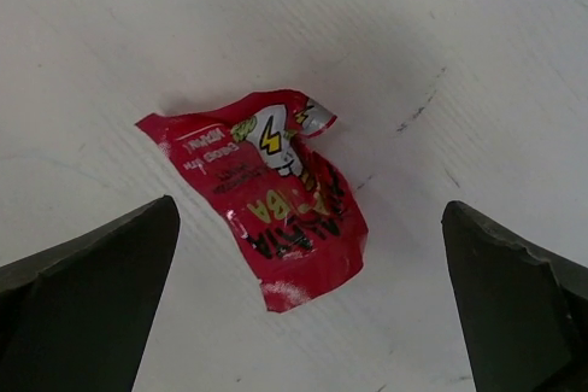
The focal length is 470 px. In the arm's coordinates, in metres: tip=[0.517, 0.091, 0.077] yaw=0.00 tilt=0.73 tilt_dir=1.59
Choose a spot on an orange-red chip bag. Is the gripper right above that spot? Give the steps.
Orange-red chip bag: pixel (289, 210)
Where the gripper would land: (313, 189)
Offset right in the image ≈ -0.010 m
Offset up in the image ≈ -0.011 m
Image right, in the arm's axes = (cos(yaw), sin(yaw)) = (cos(0.00), sin(0.00)) = (1.000, 0.000)
Image up, in the arm's axes = (-sin(yaw), cos(yaw)) = (0.000, 1.000)
Move = offset right × image right + offset up × image up = -0.010 × (1.000, 0.000) + (-0.011) × (0.000, 1.000) = (-0.010, -0.011) m
Goal = tip + move = (0.517, 0.091) + (-0.010, -0.011) = (0.507, 0.080) m
Length of the move = √((-0.010)² + (-0.011)²) = 0.015 m
Lined up (within 0.02 m)? 0.015 < 0.02, so yes
